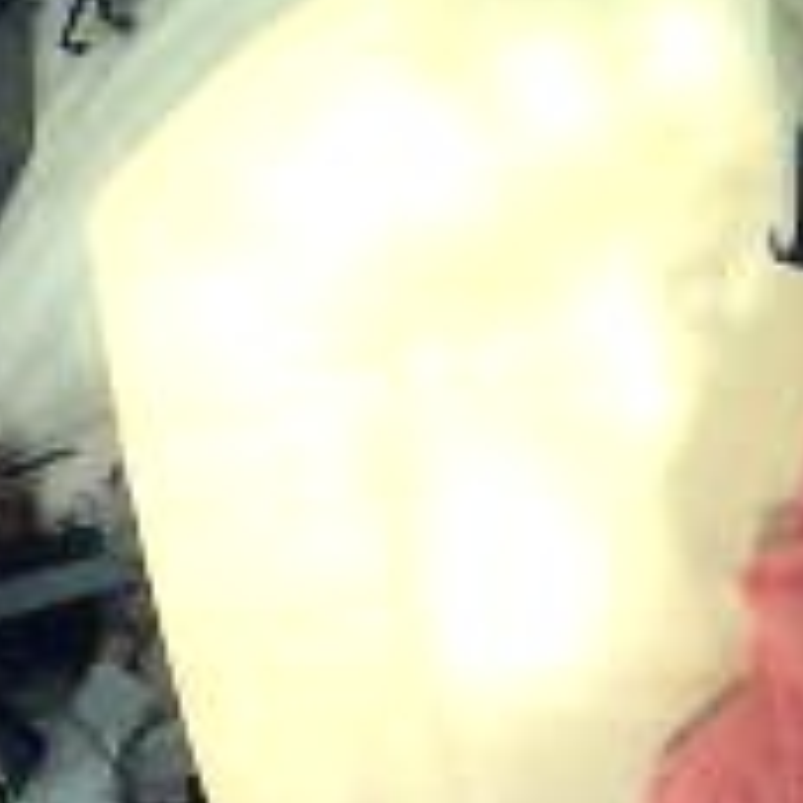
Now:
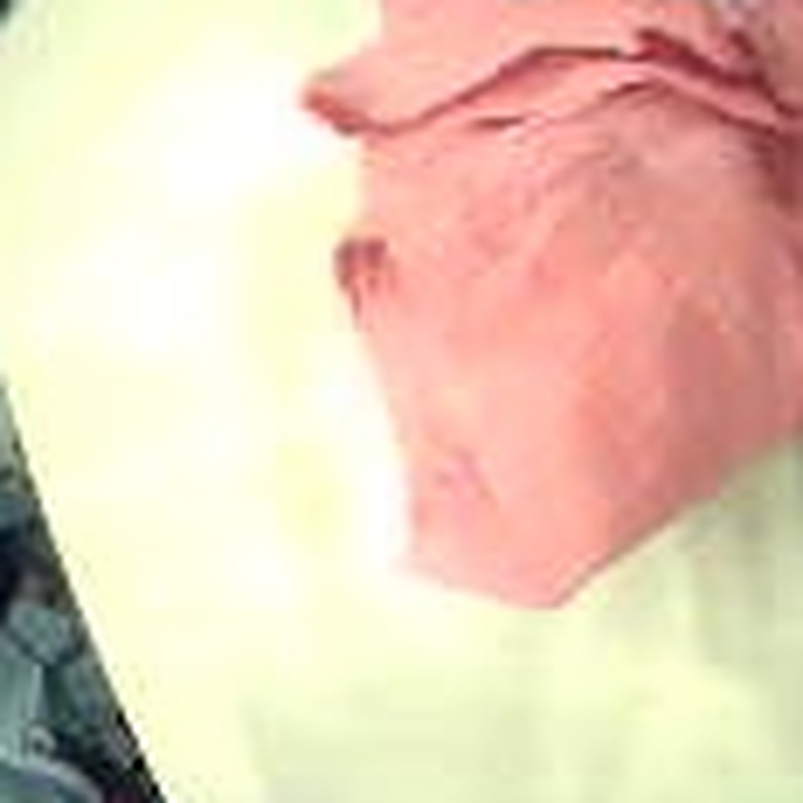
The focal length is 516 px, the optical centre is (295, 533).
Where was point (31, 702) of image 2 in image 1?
[104, 778]
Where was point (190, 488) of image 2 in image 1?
out of view
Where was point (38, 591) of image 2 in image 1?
[120, 651]
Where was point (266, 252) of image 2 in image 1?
[559, 670]
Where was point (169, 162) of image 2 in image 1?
[436, 478]
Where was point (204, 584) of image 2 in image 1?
out of view
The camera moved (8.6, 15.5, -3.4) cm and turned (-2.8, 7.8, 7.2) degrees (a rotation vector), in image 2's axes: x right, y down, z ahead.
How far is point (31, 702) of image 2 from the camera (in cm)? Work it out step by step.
In image 1: (104, 778)
Lens distortion: too large to triangulate
Depth ≈ 96.9 cm
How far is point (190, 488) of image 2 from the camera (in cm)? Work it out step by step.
In image 1: out of view, so can't triangulate
Depth ≈ 27.9 cm
